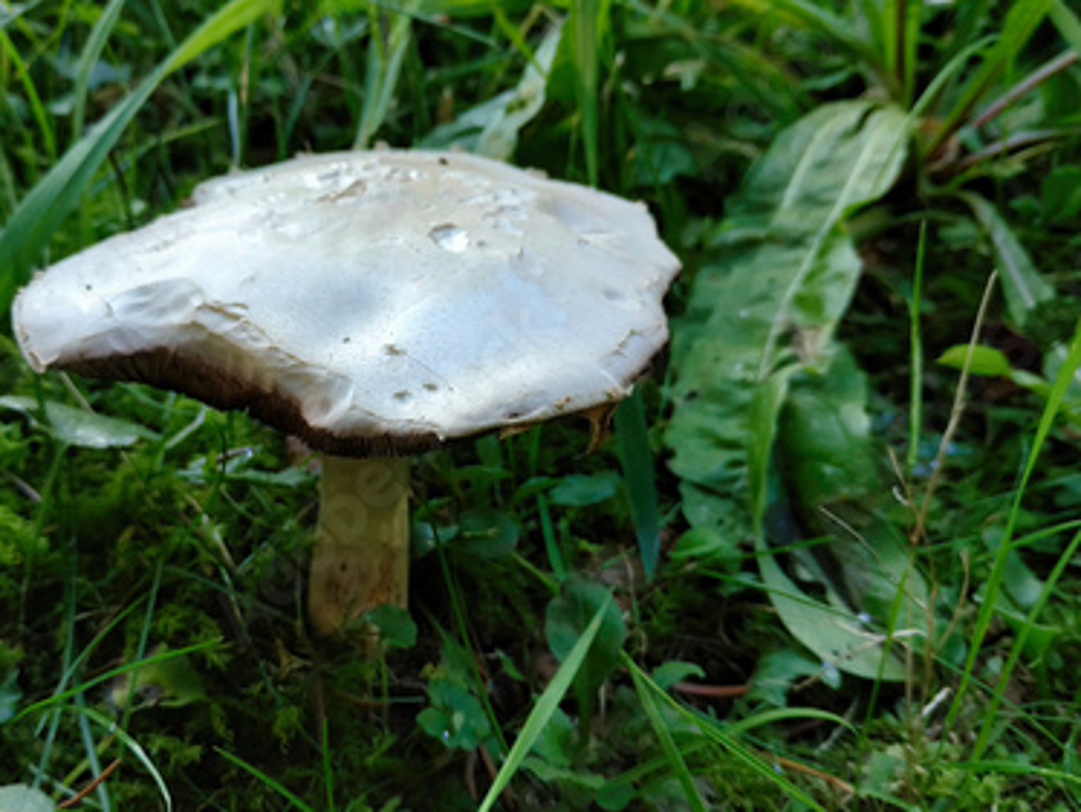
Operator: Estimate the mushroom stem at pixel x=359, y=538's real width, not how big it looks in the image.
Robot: 1.5 cm
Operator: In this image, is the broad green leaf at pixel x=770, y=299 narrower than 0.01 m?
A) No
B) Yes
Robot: A) No
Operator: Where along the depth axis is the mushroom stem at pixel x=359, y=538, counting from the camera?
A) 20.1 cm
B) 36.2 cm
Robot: A) 20.1 cm
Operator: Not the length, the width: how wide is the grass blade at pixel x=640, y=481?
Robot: 0.5 cm
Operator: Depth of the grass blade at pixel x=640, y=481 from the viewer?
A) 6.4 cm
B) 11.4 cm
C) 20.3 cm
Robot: C) 20.3 cm
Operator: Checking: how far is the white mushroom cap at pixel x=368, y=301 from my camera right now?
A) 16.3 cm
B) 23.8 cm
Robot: A) 16.3 cm
